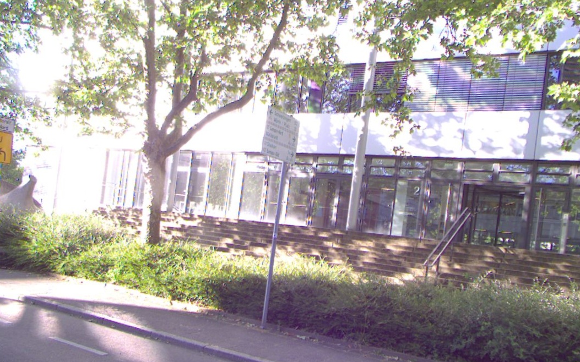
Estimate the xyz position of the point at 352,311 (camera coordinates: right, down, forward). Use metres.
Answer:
(1.01, 2.04, 8.69)

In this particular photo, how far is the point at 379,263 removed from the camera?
15.9m

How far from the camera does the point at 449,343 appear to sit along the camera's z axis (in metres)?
7.83

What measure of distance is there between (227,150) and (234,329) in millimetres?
18139

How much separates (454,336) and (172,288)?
534 centimetres

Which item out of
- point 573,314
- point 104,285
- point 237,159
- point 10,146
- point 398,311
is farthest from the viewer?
point 237,159

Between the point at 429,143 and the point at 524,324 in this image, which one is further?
the point at 429,143

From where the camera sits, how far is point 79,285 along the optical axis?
37.2 feet

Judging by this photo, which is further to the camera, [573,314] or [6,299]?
[6,299]

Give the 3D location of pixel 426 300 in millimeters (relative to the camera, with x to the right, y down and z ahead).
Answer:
(2204, 1866, 8758)

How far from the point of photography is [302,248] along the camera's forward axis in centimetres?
1748

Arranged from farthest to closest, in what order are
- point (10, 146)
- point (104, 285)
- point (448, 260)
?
1. point (448, 260)
2. point (10, 146)
3. point (104, 285)

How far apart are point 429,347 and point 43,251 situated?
8.81 meters

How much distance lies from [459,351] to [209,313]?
4442 mm

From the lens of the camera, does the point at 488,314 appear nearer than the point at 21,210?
Yes

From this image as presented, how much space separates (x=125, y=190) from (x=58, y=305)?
1811cm

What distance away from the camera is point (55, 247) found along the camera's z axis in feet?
39.8

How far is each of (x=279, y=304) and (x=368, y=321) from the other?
159 centimetres

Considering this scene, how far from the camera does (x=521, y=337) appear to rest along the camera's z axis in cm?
735

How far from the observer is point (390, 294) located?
8.99 meters

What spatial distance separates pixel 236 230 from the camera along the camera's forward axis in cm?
1970

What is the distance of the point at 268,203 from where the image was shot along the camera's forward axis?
27.3 metres

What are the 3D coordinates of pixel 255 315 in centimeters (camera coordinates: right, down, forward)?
(-62, 229, 943)
